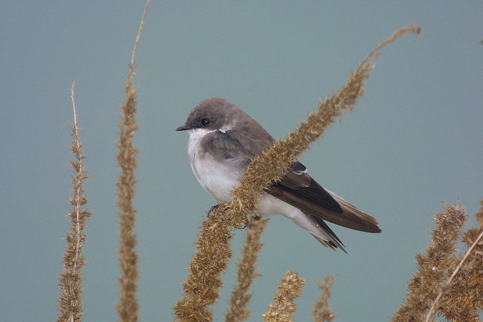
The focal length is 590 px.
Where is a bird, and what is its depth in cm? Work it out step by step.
Location: (284, 196)
Edge pixels: (186, 120), (379, 232)
Apparent size = √((379 - 186)² + (232 - 120)²) = 223 px
Physical size ≈ 12.6 cm
Depth = focal length · physical size / apparent size = 590 · 12.6 / 223 = 33.3 cm
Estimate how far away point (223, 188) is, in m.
0.33
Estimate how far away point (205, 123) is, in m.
0.35
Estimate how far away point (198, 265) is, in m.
0.22
